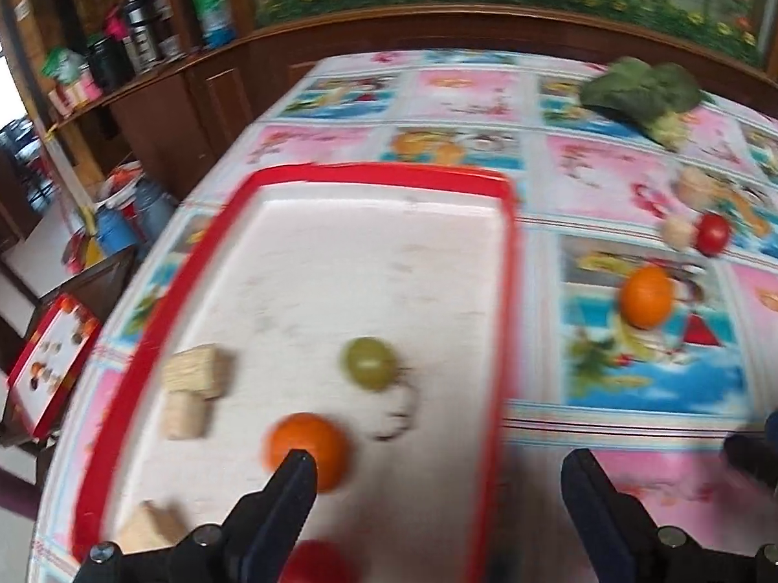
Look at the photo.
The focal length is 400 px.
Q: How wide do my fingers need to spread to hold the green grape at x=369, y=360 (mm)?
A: 25 millimeters.
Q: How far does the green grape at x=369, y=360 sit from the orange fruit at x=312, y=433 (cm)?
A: 4.4 centimeters.
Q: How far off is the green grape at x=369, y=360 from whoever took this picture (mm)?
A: 178 millimeters.
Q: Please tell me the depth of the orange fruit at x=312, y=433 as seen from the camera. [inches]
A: 6.0 inches.
